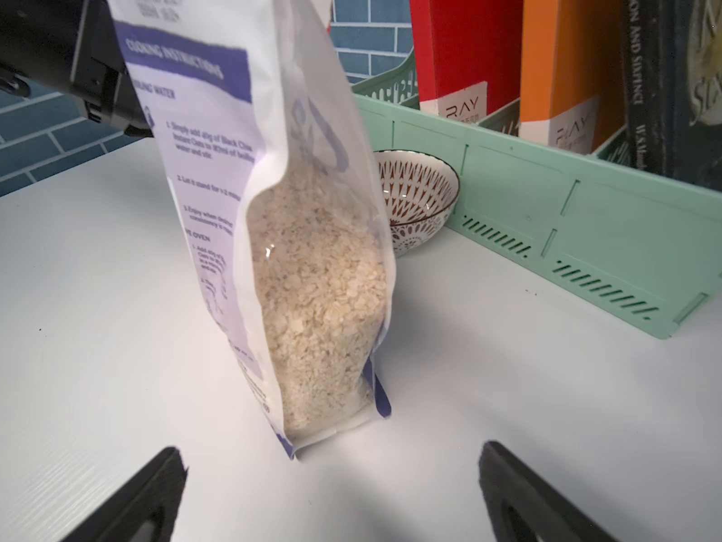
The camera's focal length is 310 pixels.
From the camera's point of view, which way should the gripper move to get away from the dark book at 673,118, right or left?
Answer:
left
To slide the dark book at 673,118 away from the centre of the photo, which side of it should you push on, left or right?
Answer:
left
